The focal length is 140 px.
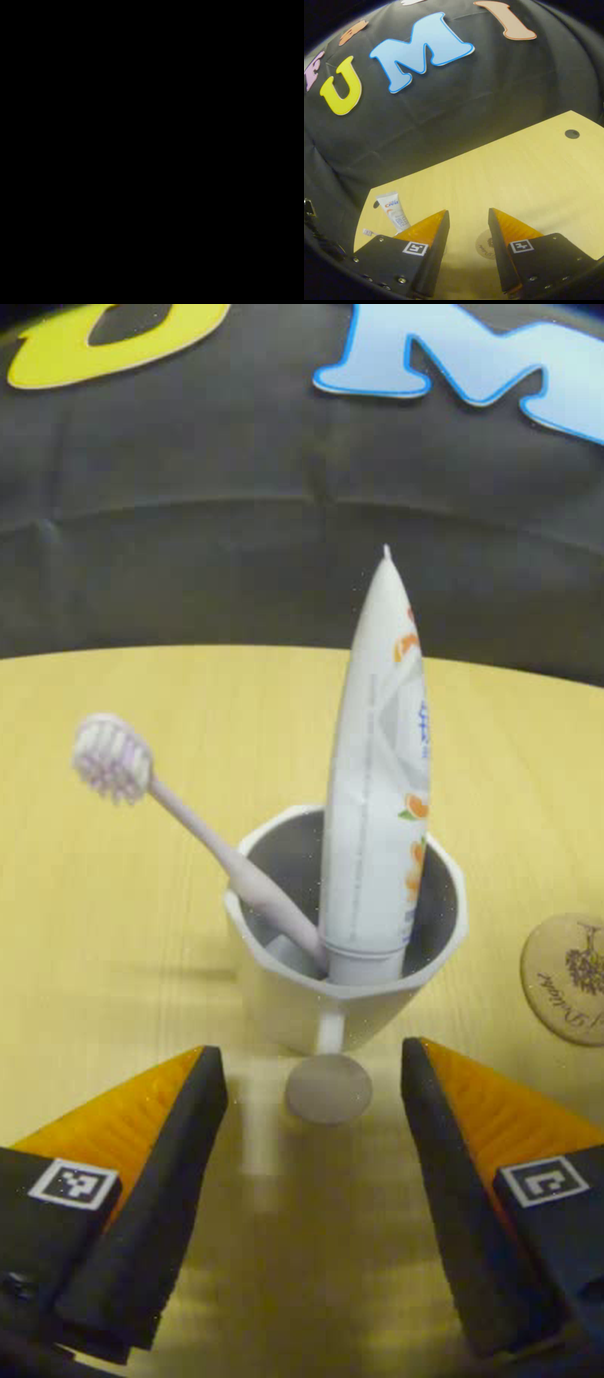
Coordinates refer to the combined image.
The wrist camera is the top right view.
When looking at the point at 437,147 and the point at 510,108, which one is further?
the point at 437,147

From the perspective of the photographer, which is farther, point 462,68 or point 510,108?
point 510,108

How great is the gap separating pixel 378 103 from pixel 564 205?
69.2 cm

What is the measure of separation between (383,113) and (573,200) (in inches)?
26.95

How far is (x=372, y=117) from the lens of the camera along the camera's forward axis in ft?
1.662

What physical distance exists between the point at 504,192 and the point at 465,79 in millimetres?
422

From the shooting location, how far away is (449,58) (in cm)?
36.6

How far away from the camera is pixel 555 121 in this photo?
14.07 inches

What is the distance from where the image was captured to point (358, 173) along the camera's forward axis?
62.2cm

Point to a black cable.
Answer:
(311, 229)

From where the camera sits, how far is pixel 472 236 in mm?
199

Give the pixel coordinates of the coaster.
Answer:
(484, 246)

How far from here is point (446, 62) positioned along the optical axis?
37.3 centimetres

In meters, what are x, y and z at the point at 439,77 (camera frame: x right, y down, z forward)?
(-0.057, -0.290, 0.413)

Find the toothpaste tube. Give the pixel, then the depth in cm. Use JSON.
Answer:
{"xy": [393, 210], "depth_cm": 19.3}

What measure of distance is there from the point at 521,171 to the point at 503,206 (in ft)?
0.347

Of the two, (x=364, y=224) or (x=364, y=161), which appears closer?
(x=364, y=224)

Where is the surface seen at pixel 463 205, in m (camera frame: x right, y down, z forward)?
(0.020, 0.141, 0.274)

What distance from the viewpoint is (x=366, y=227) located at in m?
0.336

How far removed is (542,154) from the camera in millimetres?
281
